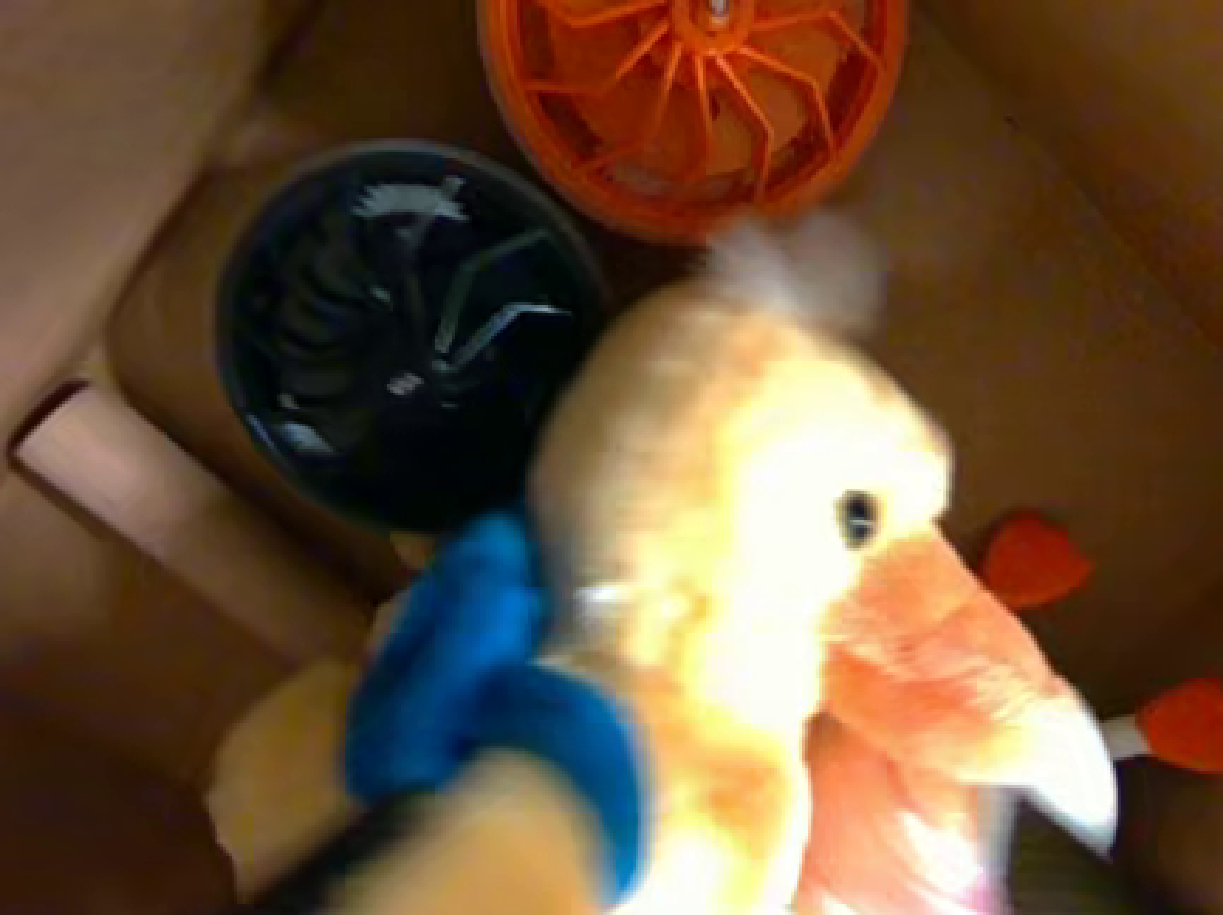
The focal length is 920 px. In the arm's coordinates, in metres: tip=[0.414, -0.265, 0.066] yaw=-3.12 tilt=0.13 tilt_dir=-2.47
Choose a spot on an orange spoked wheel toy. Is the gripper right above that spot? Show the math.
Orange spoked wheel toy: at (696, 108)
Going straight down, the gripper lands at: (663, 550)
Error right in the image: about 0.004 m
Error up in the image: about 0.071 m
Image right, in the arm's axes = (cos(yaw), sin(yaw)) = (cos(-3.12), sin(-3.12)) = (-1.000, -0.022)
Image up, in the arm's axes = (-sin(yaw), cos(yaw)) = (0.022, -1.000)
Move = error right * image right + error up * image up = 0.004 * (-1.000, -0.022) + 0.071 * (0.022, -1.000) = (-0.002, -0.071) m
New position = tip + move = (0.414, -0.265) + (-0.002, -0.071) = (0.412, -0.336) m
Distance to move = sqrt((-0.002)^2 + (-0.071)^2) = 0.071 m
Lined up (within 0.02 m)? 0.071 >= 0.02, so no
